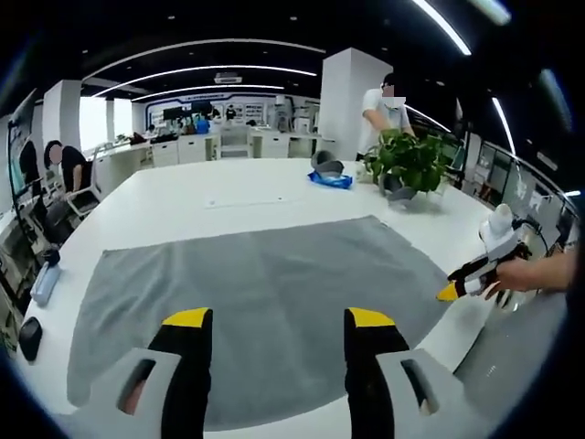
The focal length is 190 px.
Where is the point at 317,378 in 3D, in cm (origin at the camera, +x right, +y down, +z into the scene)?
(3.4, 17.3, 16.2)

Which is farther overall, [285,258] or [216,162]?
[216,162]

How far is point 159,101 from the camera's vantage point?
459.5 cm

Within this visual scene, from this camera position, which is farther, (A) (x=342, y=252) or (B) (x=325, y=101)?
(B) (x=325, y=101)

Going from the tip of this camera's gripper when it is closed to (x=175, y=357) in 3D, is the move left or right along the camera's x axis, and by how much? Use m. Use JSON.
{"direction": "left", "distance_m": 0.042}

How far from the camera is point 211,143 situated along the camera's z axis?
250.1 centimetres

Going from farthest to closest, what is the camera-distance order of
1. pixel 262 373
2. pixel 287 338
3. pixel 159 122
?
1. pixel 159 122
2. pixel 287 338
3. pixel 262 373

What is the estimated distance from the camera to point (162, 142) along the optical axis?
2.155 metres

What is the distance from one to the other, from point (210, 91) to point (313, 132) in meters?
4.017

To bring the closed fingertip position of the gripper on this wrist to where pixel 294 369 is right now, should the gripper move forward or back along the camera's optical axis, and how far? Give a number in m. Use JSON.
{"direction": "forward", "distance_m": 0.046}

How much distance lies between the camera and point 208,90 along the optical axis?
195.79 inches

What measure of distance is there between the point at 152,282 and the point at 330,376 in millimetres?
299

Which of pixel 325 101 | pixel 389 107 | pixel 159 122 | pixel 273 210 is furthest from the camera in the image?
pixel 159 122

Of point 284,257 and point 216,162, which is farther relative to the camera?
point 216,162

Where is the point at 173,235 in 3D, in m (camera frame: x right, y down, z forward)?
(-0.251, 0.029, 0.376)

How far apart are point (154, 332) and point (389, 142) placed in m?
0.936

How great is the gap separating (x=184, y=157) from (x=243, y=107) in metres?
4.356

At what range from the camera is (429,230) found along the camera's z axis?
1.594 feet

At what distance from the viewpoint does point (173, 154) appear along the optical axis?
2.244 m

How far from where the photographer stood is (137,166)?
248.3 cm

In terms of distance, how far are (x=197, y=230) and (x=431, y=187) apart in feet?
2.586

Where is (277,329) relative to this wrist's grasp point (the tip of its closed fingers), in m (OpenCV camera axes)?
(-0.010, 0.086, 0.096)

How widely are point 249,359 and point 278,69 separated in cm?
577.2

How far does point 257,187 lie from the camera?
651mm

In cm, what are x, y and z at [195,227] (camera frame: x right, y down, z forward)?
(-21.1, 1.1, 41.1)

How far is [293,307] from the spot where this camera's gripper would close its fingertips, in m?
0.146

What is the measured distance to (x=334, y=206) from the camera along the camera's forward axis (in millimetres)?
570
